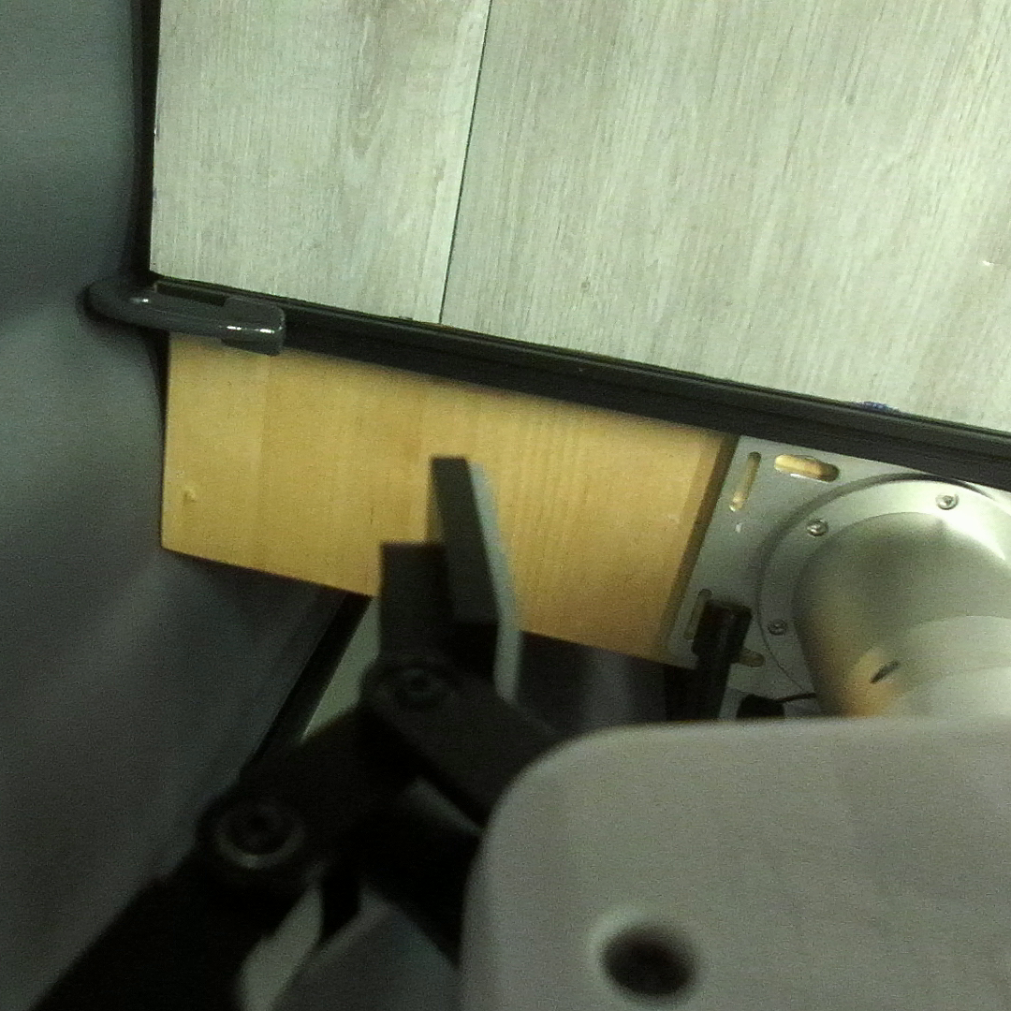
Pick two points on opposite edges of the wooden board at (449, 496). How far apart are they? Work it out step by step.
Actual size ≈ 28.9 cm
Endpoints: (168, 437), (694, 548)
Size in pixels = √((694 − 168)² + (548 − 437)²) = 538 px
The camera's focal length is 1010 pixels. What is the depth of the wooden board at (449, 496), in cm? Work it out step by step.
Distance from the camera = focal length × actual size / size in pixels = 1010 × 28.9 / 538 = 54.3 cm
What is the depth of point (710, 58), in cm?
43.3
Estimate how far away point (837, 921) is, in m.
0.067
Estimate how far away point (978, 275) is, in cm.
43.7
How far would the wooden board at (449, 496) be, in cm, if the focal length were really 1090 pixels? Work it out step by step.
Distance from the camera = focal length × actual size / size in pixels = 1090 × 28.9 / 538 = 58.6 cm
